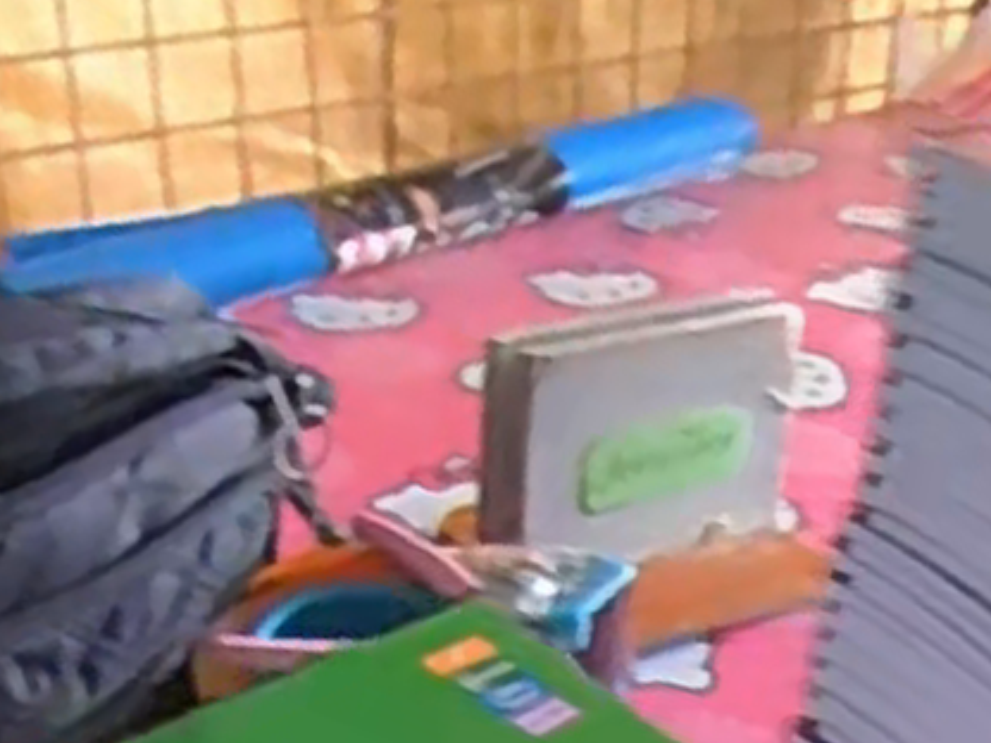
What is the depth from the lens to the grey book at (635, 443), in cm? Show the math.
Edges: (480, 427), (785, 427)
Physical span across the line of sight ≈ 13.7 cm
Span in the image = 785 − 480 = 305 px
Focal length ≈ 1850 px
Distance from the camera = focal length × physical span ÷ span in the image = 1850 × 13.7 ÷ 305 = 83.1 cm
